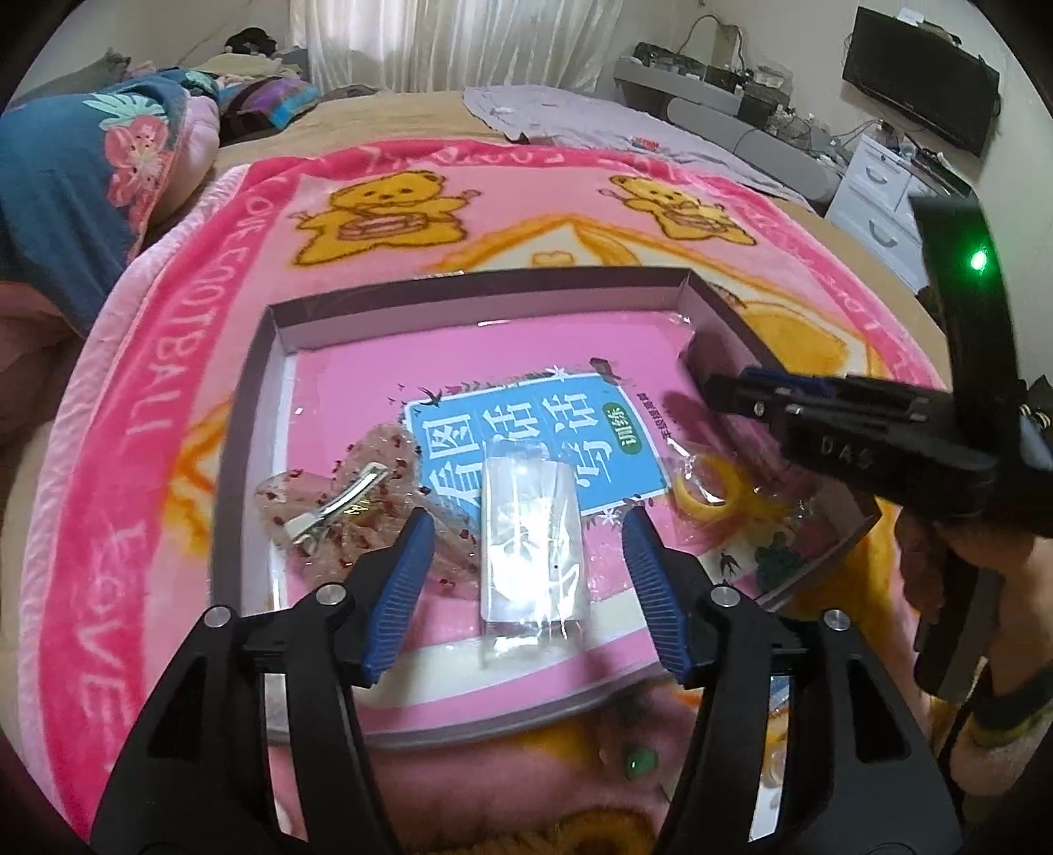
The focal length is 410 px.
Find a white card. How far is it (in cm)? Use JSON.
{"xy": [532, 540], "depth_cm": 15.3}
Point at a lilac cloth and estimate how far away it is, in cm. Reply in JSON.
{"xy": [593, 125], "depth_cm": 74.2}
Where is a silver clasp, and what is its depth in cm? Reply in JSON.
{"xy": [343, 507], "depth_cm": 13.8}
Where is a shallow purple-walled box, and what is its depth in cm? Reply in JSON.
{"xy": [461, 290], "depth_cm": 24.5}
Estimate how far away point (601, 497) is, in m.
0.189
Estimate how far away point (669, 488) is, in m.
0.195
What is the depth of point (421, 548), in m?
0.107
